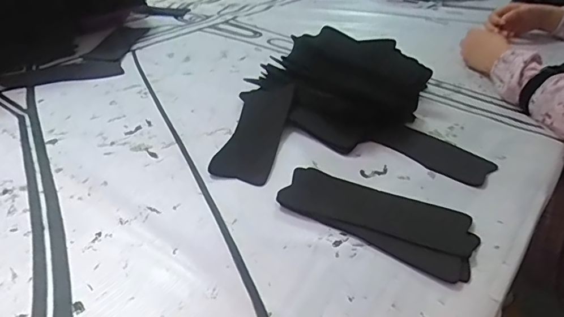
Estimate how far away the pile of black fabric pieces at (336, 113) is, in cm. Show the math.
Endpoints: (208, 163), (496, 165)
True size ~ 40.7 cm
Size in the image = sqrt((496 - 208)**2 + (165 - 163)**2) = 288 px
Focal length ~ 430 px
Distance from the camera = focal length * true size / size in the image = 430 * 40.7 / 288 = 60.8 cm
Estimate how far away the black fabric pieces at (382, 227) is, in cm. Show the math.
Endpoints: (277, 193), (470, 275)
True size ~ 21.5 cm
Size in the image = sqrt((470 - 277)**2 + (275 - 193)**2) = 210 px
Distance from the camera = focal length * true size / size in the image = 430 * 21.5 / 210 = 44.0 cm
